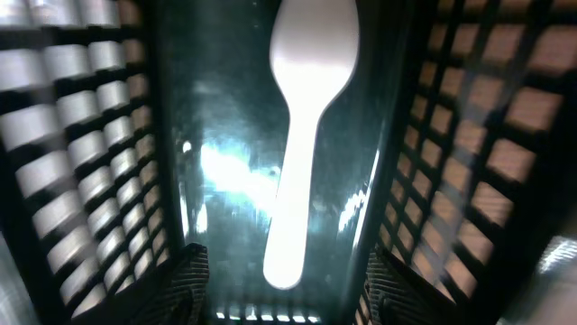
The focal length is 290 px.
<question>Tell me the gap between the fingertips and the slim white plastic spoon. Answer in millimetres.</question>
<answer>87mm</answer>
